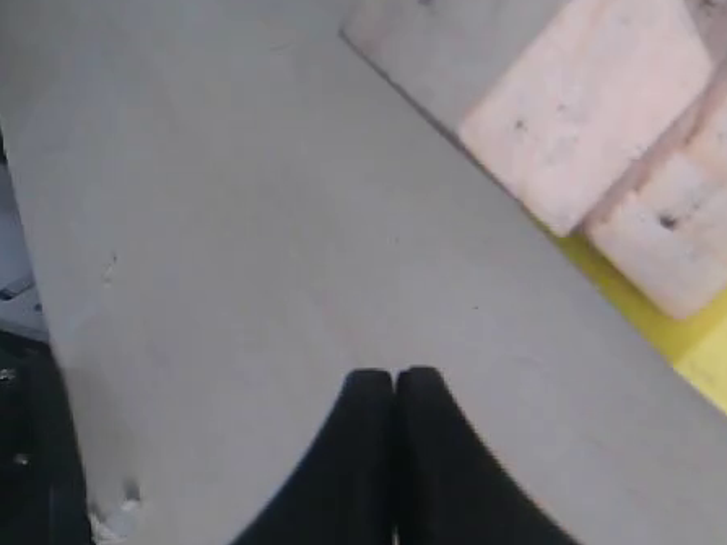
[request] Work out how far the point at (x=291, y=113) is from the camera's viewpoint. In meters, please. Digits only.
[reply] 0.536
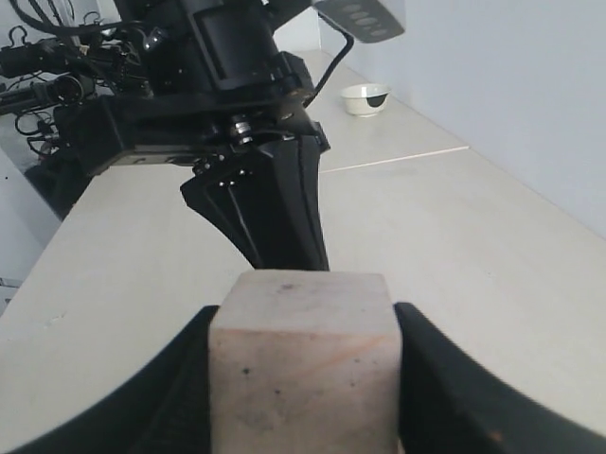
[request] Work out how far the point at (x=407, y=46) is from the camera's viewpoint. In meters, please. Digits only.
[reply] 1.053
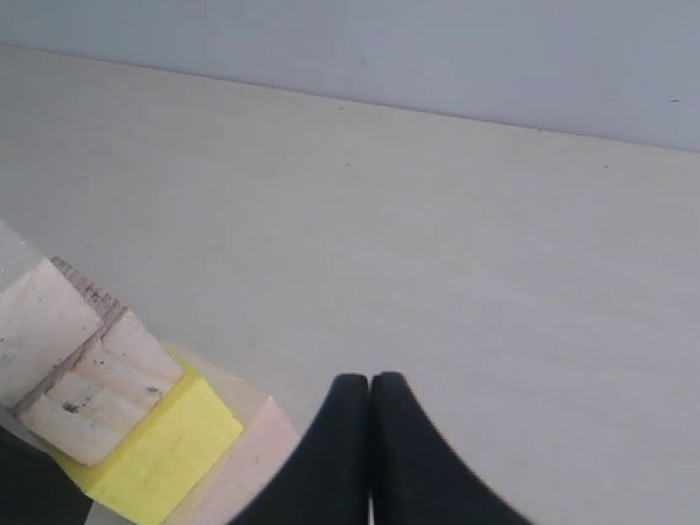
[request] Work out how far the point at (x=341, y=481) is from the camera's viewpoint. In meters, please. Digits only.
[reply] 0.080
